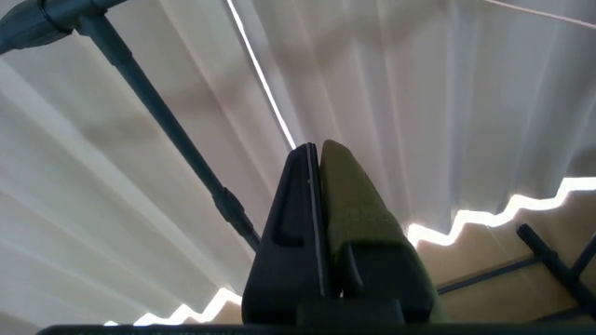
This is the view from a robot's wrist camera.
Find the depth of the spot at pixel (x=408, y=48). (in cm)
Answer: About 62.7 cm.
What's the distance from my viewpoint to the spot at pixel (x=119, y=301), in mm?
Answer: 1107 mm.
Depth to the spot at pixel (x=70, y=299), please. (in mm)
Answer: The camera is 1055 mm from the spot at pixel (x=70, y=299).
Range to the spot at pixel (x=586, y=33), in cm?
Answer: I'd say 66.3 cm.
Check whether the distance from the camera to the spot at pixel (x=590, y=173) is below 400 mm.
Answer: No
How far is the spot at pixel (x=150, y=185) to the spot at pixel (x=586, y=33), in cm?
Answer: About 106.7 cm.
